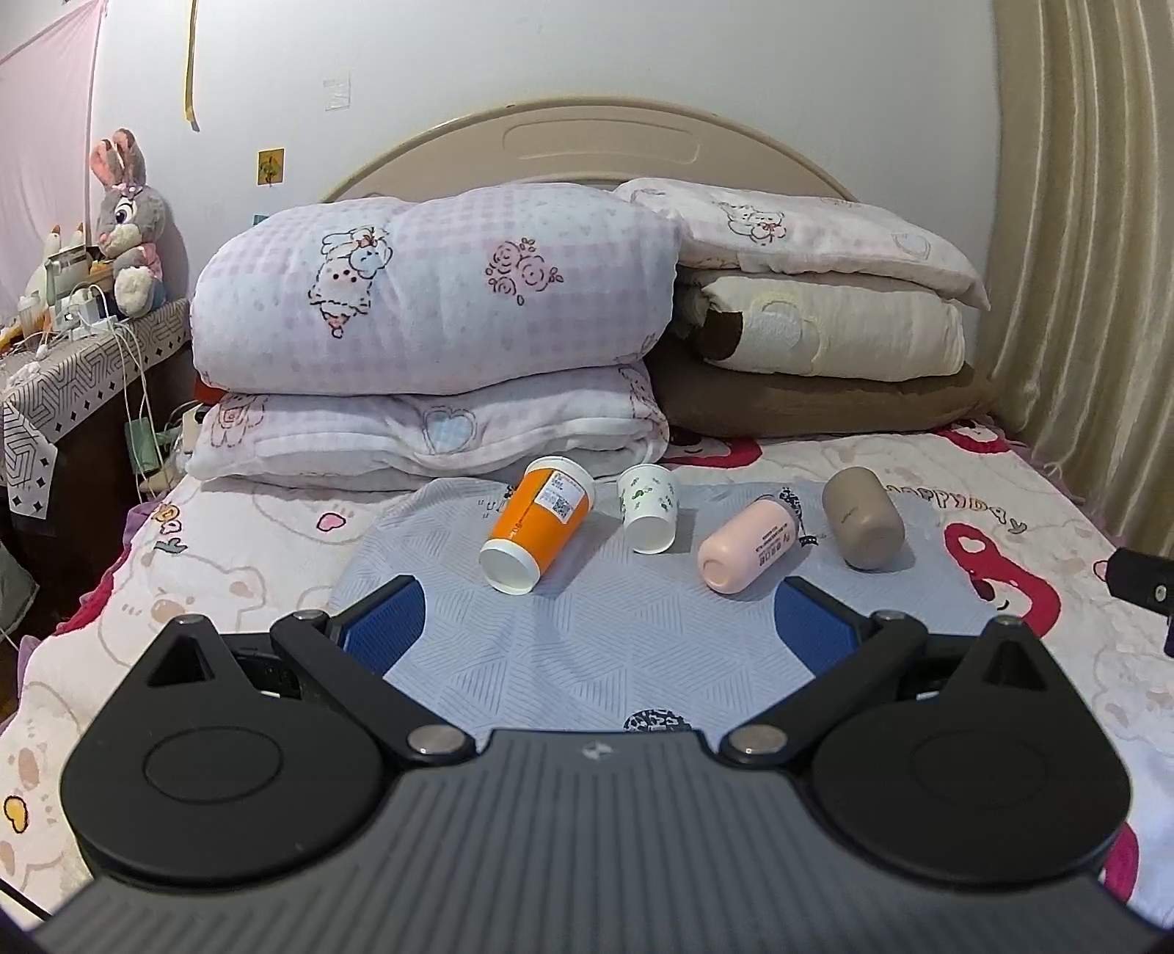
Q: Considering only width, is the orange cup at (552, 498) too wide to pass between fingers opened to 4 centimeters?
A: Yes.
Q: Based on the image, is the small white patterned cup at (646, 485) more than 10 centimeters across?
A: No.
Q: To get to the orange cup at (552, 498) in this view, which way must the pink bottle slide, left or right?
A: Left.
